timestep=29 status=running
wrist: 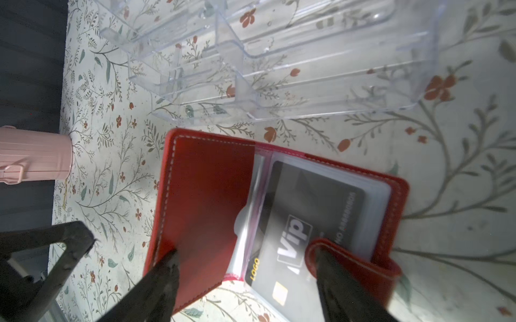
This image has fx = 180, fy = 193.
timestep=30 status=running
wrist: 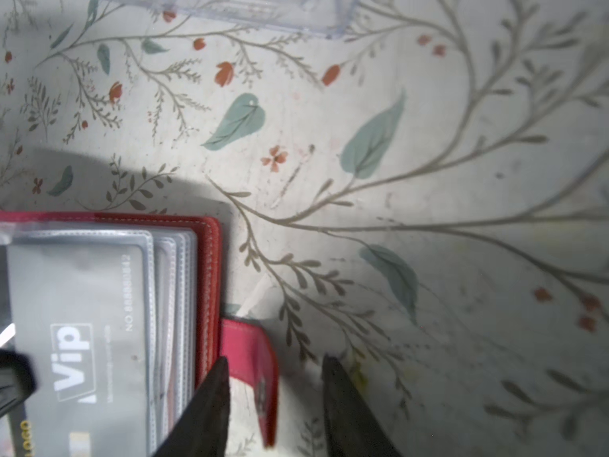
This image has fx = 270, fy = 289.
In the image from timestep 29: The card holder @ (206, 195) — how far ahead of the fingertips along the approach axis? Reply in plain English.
Roughly 0.8in.
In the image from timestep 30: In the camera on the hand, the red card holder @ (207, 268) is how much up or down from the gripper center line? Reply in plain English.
0.9in up in the tool frame.
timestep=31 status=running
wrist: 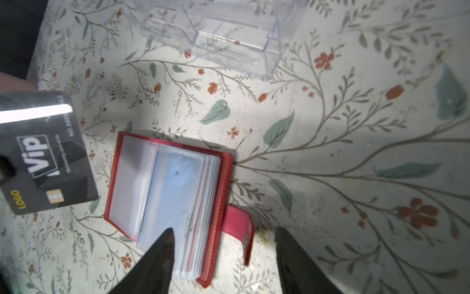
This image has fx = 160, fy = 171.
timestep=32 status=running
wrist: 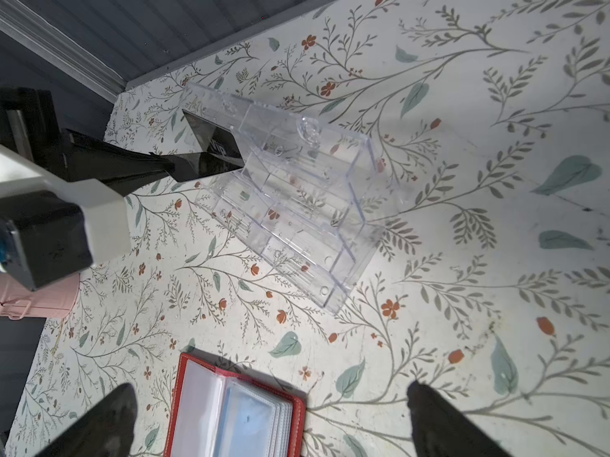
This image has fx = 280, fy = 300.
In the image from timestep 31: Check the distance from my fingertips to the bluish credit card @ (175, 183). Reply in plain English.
Looks like 3.0in.
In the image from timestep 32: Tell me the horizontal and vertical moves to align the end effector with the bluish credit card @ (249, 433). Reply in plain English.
Move 1.0in left and 6.1in down to align with the bluish credit card @ (249, 433).
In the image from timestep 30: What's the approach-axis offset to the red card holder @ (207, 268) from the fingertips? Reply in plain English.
1.0in in the pointing direction.
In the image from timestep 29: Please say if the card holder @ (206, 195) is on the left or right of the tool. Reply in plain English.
Left, as far as I can tell.
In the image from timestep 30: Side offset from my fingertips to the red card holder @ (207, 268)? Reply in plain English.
Around 1.2in left.
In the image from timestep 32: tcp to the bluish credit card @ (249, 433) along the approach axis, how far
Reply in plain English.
3.3in ahead.
